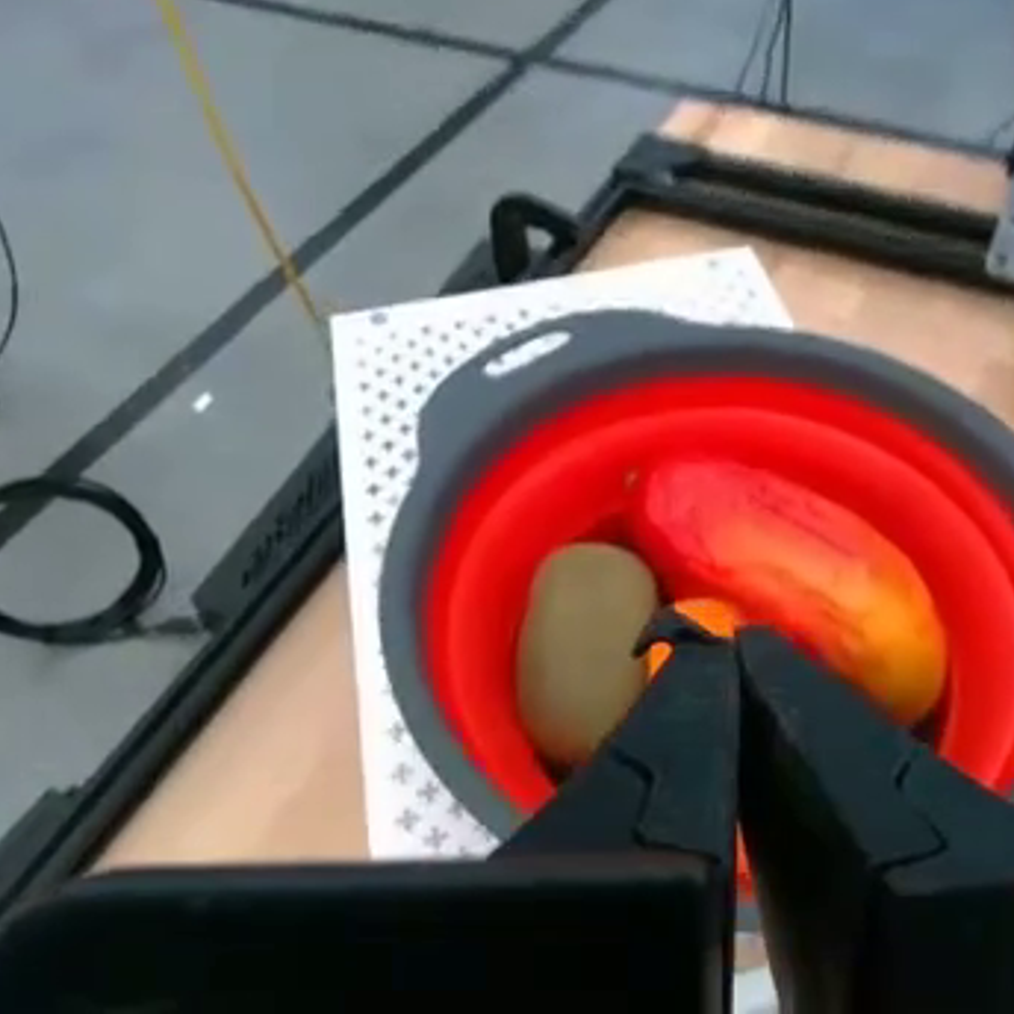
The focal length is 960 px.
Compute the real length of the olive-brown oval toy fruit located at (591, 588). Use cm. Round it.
Probably 7 centimetres.
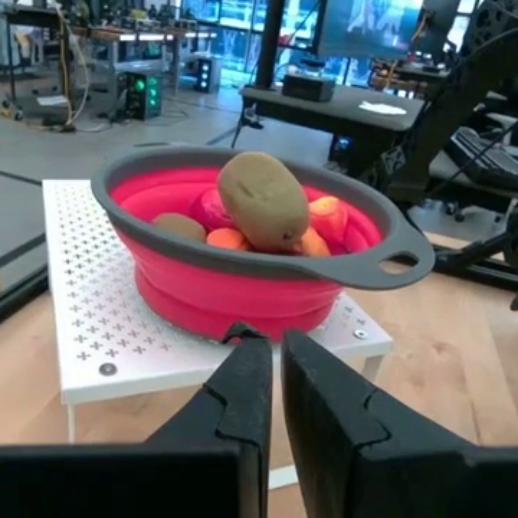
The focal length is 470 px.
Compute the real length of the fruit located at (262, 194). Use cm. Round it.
Probably 7 centimetres.
